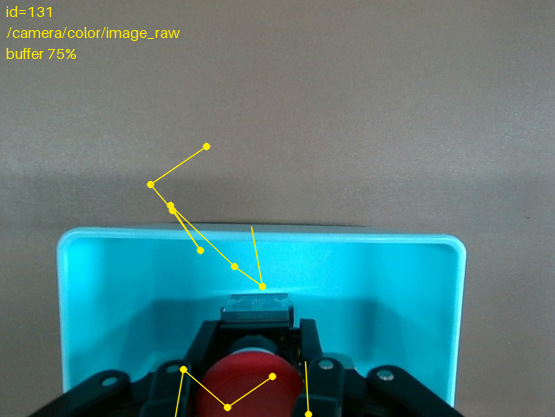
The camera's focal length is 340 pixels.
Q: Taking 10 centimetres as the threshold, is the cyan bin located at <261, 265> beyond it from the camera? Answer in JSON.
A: {"answer": true}
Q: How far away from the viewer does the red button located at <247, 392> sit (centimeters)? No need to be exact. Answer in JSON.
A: {"answer_cm": 11}
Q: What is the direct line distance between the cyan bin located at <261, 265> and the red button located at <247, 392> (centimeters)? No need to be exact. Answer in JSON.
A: {"answer_cm": 9}
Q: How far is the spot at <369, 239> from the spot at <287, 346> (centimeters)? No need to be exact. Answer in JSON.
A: {"answer_cm": 6}
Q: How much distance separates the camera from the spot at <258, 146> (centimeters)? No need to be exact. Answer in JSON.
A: {"answer_cm": 18}
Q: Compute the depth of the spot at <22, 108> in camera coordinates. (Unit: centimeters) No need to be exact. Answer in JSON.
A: {"answer_cm": 17}
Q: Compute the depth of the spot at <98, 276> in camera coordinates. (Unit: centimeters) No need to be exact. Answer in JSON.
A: {"answer_cm": 13}
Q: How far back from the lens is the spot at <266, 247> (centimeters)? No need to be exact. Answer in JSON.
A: {"answer_cm": 19}
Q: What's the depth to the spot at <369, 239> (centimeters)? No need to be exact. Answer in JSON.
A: {"answer_cm": 12}
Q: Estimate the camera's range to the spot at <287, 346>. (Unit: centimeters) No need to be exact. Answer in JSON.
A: {"answer_cm": 14}
